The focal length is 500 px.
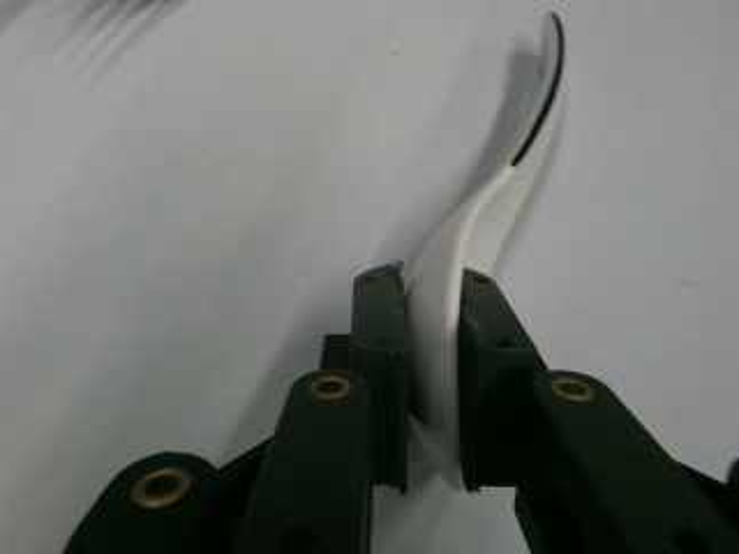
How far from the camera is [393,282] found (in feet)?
0.314

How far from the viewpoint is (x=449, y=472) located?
0.087 metres

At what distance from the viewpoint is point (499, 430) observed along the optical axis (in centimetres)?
7.6

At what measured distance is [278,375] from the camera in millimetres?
115

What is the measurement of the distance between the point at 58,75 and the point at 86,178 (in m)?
0.035

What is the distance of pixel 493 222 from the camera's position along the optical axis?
0.426ft

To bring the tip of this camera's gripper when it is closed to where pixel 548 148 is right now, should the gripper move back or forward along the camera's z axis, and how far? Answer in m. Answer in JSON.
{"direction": "forward", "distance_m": 0.033}

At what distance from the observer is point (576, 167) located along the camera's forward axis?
0.145 metres

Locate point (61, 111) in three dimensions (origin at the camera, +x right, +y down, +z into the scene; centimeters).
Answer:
(-8.2, -4.4, 13.3)

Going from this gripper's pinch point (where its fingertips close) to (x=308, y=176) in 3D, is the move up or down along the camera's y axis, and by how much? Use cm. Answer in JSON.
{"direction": "up", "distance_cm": 3.4}

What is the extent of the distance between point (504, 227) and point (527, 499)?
0.077 m

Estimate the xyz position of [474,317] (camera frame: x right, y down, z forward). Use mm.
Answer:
(18, 7, 84)

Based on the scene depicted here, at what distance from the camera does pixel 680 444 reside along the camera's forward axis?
0.119m

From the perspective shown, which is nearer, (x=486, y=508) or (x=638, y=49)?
(x=486, y=508)

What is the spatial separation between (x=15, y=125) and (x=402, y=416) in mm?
126

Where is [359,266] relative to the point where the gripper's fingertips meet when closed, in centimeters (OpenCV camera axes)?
(-1.4, -1.0, 1.3)

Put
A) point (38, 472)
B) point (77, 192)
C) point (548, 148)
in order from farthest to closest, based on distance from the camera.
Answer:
point (548, 148) → point (77, 192) → point (38, 472)

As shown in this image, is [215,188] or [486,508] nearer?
[486,508]

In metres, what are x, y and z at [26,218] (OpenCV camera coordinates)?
(-0.083, -0.014, 0.122)

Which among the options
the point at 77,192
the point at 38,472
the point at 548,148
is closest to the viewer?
the point at 38,472

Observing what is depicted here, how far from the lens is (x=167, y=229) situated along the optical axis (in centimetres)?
12.5

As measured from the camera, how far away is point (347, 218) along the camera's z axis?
13.1 cm

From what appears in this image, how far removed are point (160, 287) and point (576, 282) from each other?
0.105 metres

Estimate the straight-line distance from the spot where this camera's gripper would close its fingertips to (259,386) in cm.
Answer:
4.0

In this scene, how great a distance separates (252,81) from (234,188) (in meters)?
0.035

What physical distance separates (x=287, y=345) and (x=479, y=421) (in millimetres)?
55
